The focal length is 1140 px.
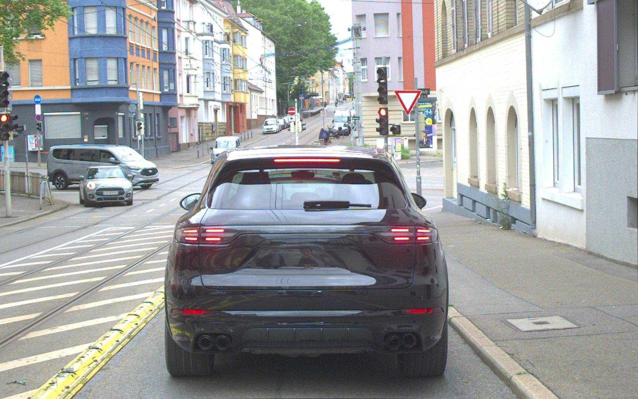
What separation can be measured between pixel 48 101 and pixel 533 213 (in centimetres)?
5473

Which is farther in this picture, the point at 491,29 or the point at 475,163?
the point at 475,163

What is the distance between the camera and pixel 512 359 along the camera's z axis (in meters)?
8.60

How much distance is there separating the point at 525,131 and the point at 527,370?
15.9 m

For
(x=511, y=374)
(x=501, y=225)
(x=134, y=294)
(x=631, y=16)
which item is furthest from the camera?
(x=501, y=225)

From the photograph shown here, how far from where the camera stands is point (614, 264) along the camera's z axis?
1513 centimetres

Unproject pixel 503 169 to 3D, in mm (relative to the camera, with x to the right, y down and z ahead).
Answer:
(4281, -586, 26162)

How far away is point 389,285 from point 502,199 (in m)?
18.5

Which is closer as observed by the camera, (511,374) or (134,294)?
(511,374)

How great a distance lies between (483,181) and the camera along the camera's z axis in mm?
28034

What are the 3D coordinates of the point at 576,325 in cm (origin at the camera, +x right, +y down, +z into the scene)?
(231, 115, 1014)

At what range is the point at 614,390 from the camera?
722 cm

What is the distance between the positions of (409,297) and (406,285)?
0.35 feet

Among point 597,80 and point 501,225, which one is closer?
point 597,80

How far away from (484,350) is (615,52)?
23.0ft

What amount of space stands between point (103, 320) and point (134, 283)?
3559 millimetres

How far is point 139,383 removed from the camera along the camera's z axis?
808cm

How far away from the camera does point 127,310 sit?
12.3m

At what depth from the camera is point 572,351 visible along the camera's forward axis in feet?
28.9

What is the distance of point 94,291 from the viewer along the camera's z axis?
46.8 ft

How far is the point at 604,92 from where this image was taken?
628 inches

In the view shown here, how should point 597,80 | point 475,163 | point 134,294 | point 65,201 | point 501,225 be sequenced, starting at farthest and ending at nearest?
point 65,201, point 475,163, point 501,225, point 597,80, point 134,294

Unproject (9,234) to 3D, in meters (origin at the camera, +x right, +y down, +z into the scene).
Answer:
(-7.37, 0.93, 27.28)
